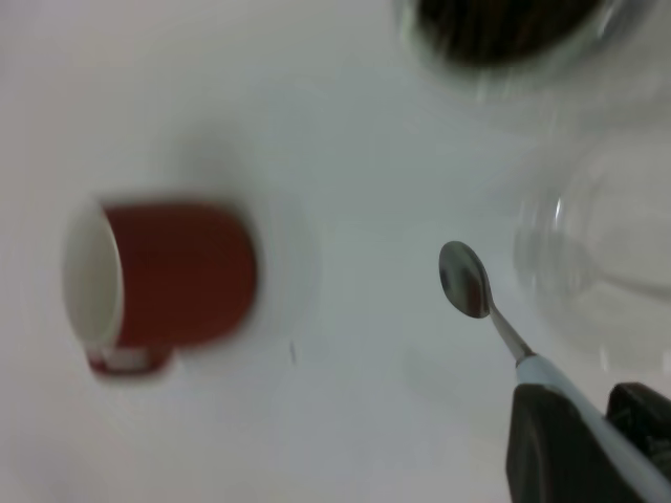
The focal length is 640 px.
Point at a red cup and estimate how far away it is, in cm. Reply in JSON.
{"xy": [159, 275], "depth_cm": 33.3}
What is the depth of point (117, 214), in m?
0.34
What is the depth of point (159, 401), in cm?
47.5
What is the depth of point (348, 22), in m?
0.33
